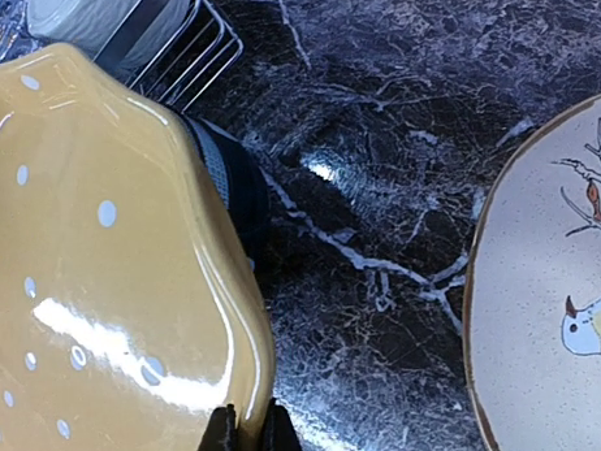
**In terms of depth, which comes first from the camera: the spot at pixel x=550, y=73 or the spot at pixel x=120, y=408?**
the spot at pixel x=120, y=408

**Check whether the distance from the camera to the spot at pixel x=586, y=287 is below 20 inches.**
yes

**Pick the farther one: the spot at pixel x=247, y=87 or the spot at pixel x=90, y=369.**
the spot at pixel x=247, y=87

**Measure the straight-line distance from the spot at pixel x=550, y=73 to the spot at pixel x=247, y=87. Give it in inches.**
about 7.4 inches

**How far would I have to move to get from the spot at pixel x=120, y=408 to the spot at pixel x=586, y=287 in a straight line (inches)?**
about 7.5 inches

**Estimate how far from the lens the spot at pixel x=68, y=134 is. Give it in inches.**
about 4.8 inches

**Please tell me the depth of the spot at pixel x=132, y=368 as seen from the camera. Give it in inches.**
about 4.4 inches

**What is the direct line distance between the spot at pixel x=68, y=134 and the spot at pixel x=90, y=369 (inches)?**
about 2.9 inches

